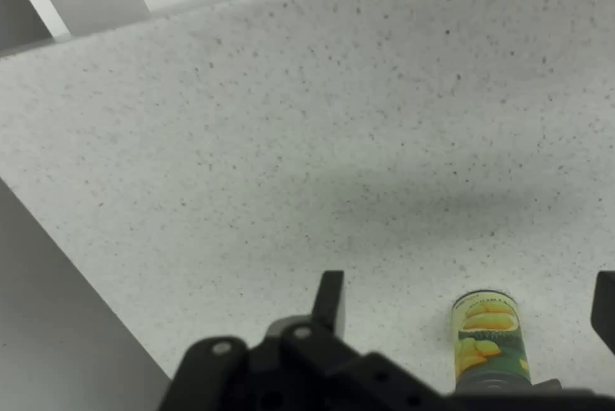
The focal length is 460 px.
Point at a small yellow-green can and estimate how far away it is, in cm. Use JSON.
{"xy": [491, 368], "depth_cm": 25.0}
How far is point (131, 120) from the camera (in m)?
0.247
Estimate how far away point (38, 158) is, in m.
0.269
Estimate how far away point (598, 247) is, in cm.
26.6
